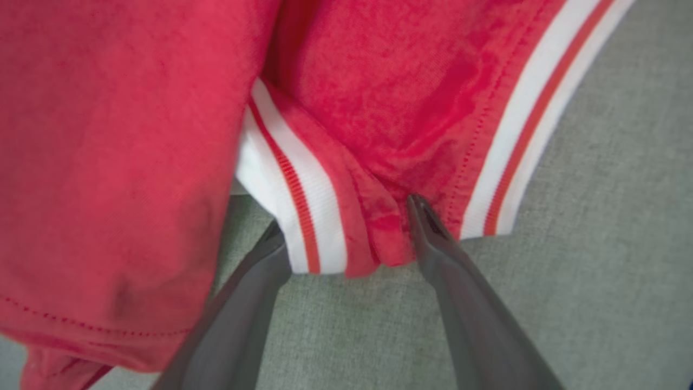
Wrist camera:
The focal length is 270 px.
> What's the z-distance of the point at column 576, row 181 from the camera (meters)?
0.078
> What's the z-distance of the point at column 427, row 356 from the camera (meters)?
0.089
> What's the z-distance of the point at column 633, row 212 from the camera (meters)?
0.079
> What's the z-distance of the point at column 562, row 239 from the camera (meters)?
0.081
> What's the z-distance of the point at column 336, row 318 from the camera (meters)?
0.089
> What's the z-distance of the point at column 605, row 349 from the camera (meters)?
0.088
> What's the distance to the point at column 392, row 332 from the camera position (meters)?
0.089
